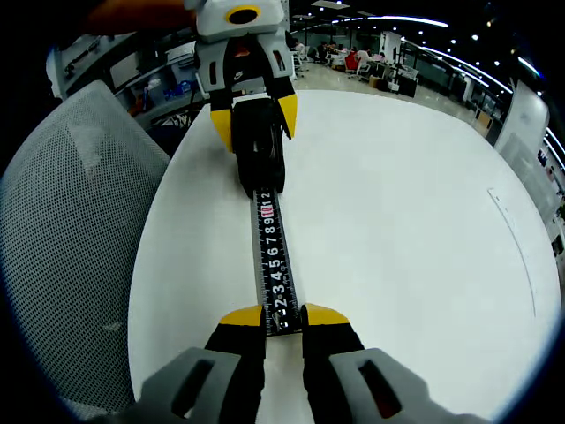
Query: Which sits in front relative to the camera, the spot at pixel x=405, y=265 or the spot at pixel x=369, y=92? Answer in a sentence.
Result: Out of the spot at pixel x=405, y=265 and the spot at pixel x=369, y=92, closest to the camera is the spot at pixel x=405, y=265.
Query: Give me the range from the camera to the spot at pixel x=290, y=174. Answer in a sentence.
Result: The spot at pixel x=290, y=174 has a depth from the camera of 21.1 cm.
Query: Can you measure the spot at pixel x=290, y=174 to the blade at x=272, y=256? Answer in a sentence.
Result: The spot at pixel x=290, y=174 and the blade at x=272, y=256 are 11.0 cm apart.
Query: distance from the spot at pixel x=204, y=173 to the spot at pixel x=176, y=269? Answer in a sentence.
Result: The spot at pixel x=204, y=173 and the spot at pixel x=176, y=269 are 13.1 cm apart.
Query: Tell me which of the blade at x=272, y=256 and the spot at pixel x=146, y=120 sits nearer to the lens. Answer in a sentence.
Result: The nearer to the camera, of the blade at x=272, y=256 and the spot at pixel x=146, y=120, is the blade at x=272, y=256.
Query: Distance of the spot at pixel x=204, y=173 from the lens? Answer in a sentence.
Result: From the viewpoint of this photo, the spot at pixel x=204, y=173 is 22.2 cm away.
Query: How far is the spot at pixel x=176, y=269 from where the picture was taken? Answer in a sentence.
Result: The camera is separated from the spot at pixel x=176, y=269 by 14.4 cm.
